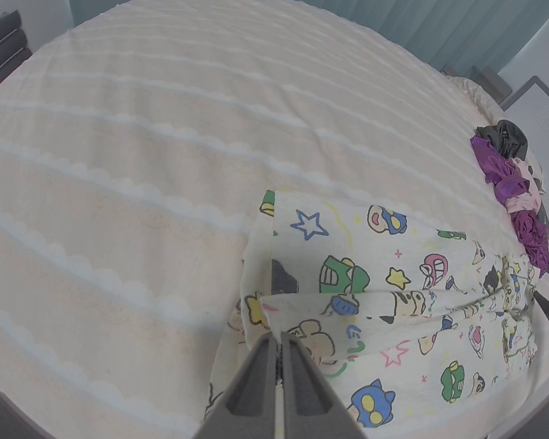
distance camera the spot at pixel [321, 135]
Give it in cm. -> 24.2 centimeters.
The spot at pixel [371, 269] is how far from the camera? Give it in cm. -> 15.7 centimeters.
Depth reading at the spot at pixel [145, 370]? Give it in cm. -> 10.4 centimeters.
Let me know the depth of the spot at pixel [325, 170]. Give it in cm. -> 21.7 centimeters.
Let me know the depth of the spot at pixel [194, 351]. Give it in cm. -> 11.9 centimeters.
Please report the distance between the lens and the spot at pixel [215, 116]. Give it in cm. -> 21.7 centimeters.
